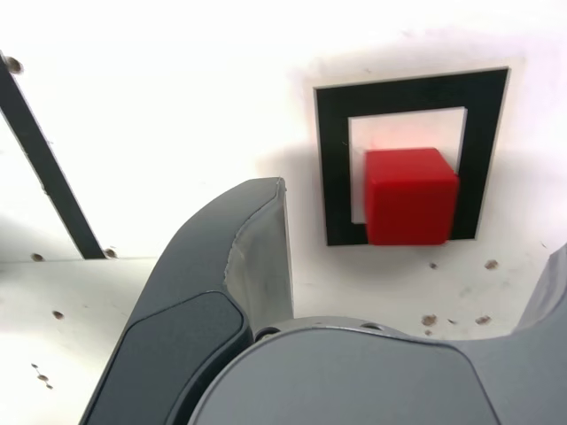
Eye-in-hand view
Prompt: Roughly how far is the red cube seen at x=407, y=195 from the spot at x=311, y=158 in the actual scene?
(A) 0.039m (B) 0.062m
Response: (B) 0.062m

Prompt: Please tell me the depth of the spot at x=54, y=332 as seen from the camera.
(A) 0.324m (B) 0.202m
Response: (A) 0.324m

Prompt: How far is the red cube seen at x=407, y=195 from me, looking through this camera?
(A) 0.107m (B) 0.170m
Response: (B) 0.170m

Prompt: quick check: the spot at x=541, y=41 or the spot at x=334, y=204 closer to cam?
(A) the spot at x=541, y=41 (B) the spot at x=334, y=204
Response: (A) the spot at x=541, y=41

